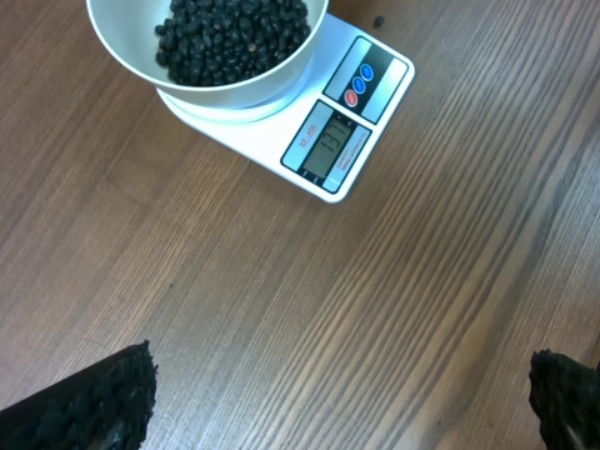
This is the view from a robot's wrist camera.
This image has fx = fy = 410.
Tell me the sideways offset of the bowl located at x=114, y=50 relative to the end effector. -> 15.5 centimetres to the left
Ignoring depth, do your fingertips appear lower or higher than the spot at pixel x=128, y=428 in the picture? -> higher
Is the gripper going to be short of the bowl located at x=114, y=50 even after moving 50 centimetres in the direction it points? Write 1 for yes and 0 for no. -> 0
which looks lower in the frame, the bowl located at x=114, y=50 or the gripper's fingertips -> the gripper's fingertips
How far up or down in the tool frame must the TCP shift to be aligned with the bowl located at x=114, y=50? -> 6.0 centimetres up
